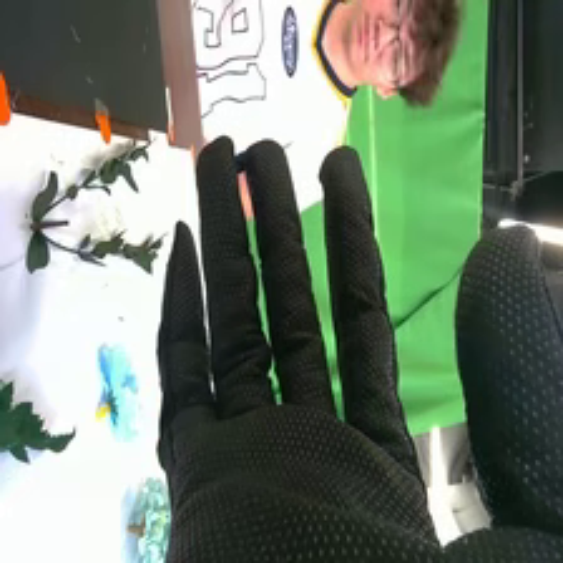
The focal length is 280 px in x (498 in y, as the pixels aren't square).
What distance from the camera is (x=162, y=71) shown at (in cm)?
33.4

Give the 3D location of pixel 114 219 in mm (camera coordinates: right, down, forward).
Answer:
(-139, -27, 230)

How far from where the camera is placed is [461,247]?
1.488 metres

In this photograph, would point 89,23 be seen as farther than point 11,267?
Yes

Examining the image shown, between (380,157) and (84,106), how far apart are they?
1412mm

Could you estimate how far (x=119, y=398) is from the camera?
0.695ft

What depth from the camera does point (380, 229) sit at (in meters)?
1.489

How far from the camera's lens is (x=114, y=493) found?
20.9cm

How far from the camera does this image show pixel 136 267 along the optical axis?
0.847 ft

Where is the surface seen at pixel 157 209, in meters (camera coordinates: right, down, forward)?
(-0.136, -0.042, 0.302)

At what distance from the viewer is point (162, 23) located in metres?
0.346

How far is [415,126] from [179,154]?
133.7 centimetres

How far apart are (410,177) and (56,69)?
1498 mm

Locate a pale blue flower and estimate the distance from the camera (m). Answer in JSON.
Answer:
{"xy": [119, 390], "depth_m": 0.212}

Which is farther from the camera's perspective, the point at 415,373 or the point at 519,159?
the point at 519,159

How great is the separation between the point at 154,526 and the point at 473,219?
1.677 m

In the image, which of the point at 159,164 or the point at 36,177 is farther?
the point at 159,164

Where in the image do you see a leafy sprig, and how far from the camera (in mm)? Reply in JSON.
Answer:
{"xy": [106, 174], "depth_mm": 223}

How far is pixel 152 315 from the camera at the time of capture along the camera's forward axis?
278 millimetres
